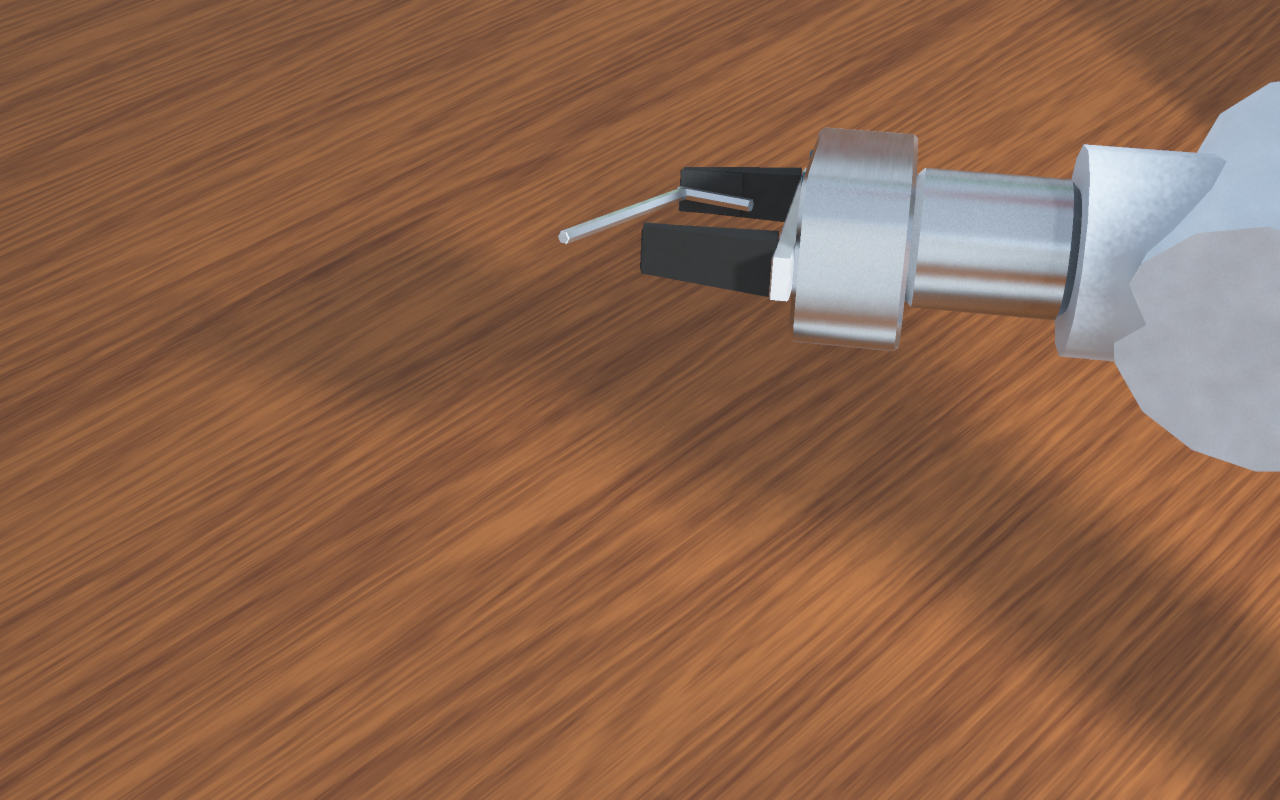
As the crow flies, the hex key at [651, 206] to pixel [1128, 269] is 16 centimeters.
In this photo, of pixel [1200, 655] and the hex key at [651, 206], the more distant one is pixel [1200, 655].
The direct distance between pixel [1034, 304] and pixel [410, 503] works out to 34 centimeters.
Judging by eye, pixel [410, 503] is 72 centimeters from the camera.
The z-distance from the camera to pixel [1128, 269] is 46 centimeters.
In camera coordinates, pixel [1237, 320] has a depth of 45 centimeters.
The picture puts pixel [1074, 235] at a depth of 47 centimeters.
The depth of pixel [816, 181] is 46 centimeters.
